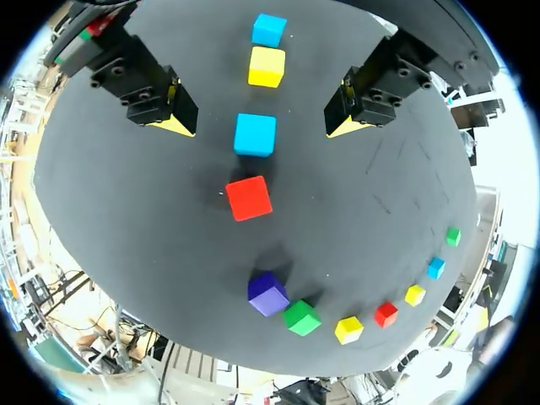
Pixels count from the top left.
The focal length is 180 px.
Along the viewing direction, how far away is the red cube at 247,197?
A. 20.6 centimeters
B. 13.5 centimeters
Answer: B. 13.5 centimeters
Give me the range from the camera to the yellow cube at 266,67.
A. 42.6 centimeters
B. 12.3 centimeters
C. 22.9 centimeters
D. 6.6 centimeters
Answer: B. 12.3 centimeters
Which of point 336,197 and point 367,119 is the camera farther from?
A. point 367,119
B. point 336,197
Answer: B. point 336,197
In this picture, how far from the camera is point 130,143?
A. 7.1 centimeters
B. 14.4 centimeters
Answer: B. 14.4 centimeters
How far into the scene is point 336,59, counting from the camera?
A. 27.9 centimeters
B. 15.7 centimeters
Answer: B. 15.7 centimeters
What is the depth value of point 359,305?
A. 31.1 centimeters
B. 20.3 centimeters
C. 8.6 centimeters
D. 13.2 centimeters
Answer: B. 20.3 centimeters
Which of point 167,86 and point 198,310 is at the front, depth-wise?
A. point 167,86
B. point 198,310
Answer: A. point 167,86
